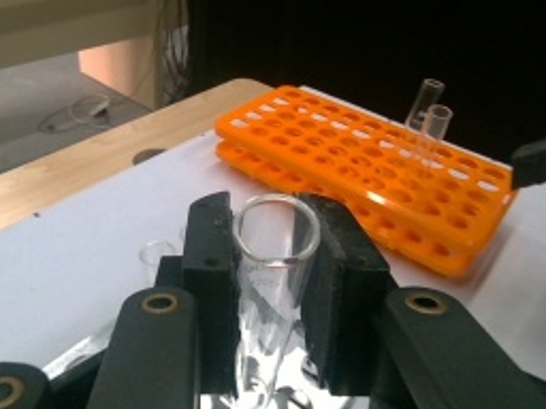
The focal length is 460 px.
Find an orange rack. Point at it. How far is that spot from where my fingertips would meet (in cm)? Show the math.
Where the fingertips would meet: at (258, 234), depth ≈ 11.2 cm
Orange rack: at (425, 199), depth ≈ 34.7 cm
Ahead = object depth - fingertip depth = 34.7 - 11.2 = 23.5 cm
Right of the fingertips ≈ 14.7 cm
Down from the fingertips ≈ -2.2 cm
Distance = √(ahead² + right² + down²) = √(23.5² + 14.7² + (-2.2)²) = 27.8 cm
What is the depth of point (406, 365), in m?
0.07
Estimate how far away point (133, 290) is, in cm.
32.4
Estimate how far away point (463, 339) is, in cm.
6.4
